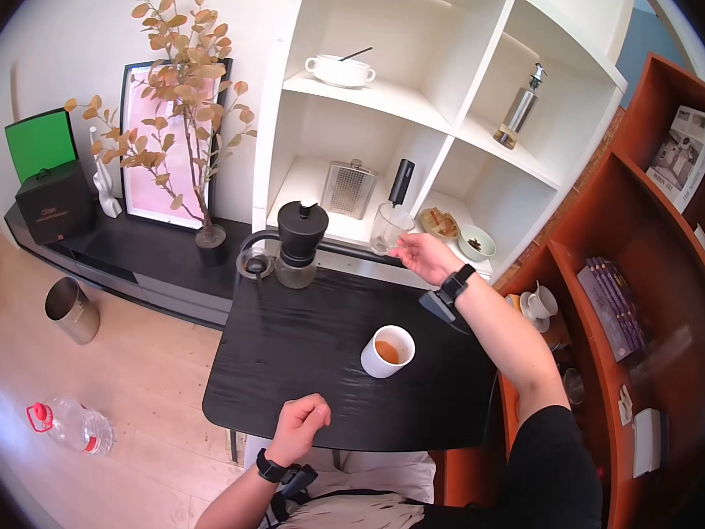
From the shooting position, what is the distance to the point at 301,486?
312 millimetres

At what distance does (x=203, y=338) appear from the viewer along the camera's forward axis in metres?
1.026

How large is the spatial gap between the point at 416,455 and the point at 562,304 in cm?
60.8

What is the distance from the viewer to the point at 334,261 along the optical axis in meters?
1.101

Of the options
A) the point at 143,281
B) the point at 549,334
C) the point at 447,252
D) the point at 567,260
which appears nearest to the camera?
the point at 447,252

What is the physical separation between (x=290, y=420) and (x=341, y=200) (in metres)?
0.544

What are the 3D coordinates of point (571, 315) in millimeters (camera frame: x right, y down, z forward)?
(708, 169, 651)

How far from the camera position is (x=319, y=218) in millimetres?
478

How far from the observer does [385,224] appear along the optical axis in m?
0.567

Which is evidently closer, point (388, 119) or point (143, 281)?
point (388, 119)

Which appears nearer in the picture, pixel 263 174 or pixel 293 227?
pixel 293 227

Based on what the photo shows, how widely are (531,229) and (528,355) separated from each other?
1.477 ft

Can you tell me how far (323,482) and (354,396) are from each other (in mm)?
226

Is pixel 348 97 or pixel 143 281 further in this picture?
pixel 143 281

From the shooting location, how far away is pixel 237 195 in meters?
0.902

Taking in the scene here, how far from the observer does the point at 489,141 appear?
52.1 cm

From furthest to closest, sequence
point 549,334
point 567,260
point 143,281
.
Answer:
point 143,281 > point 549,334 > point 567,260

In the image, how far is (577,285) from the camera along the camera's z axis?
46.9 centimetres

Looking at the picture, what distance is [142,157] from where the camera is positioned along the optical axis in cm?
54.1

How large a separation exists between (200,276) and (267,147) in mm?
598

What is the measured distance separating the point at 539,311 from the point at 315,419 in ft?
2.133

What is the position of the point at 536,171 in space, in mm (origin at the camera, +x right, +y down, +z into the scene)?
(447, -220, 513)

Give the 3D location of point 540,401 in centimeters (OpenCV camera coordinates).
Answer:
(24.8, 18.2, 25.9)
